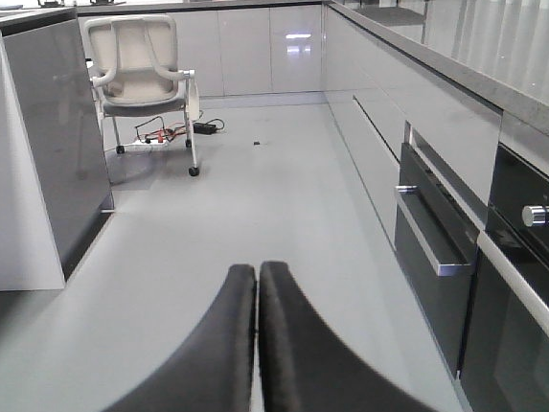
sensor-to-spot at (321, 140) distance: 10.0ft
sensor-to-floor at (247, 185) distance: 8.1ft
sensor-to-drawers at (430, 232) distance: 3.9ft
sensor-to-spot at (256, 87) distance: 12.5ft
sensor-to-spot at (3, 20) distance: 4.5ft
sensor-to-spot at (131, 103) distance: 7.9ft
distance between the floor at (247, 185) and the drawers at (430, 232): 4.6ft
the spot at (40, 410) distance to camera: 4.1ft
